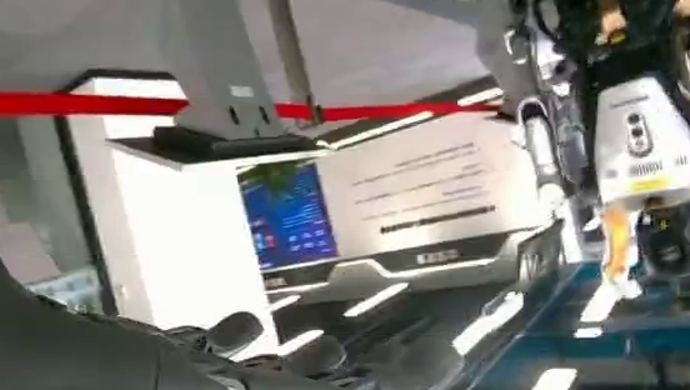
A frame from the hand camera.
What is the depth value of the surface at <438, 129>? Approx. 7.95 m.
Is the surface at <223, 20> farther from the camera than the surface at <526, 213>? No.
Distance of the surface at <371, 215> from camera < 10 m? Yes.
